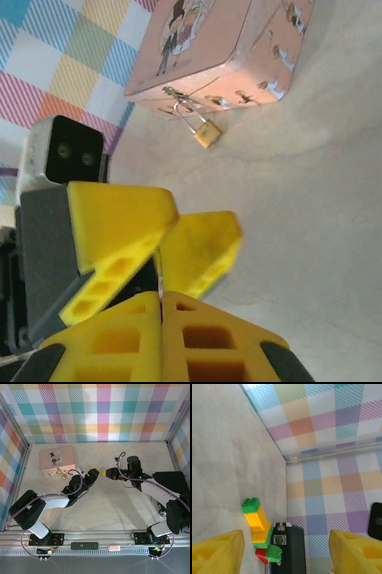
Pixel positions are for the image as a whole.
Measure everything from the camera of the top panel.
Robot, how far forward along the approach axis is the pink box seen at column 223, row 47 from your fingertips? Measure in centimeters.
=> 27.6
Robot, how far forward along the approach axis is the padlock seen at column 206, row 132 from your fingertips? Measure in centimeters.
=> 32.9
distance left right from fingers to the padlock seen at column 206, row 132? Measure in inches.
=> 2.4 right
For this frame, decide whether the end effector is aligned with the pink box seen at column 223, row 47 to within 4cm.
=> no
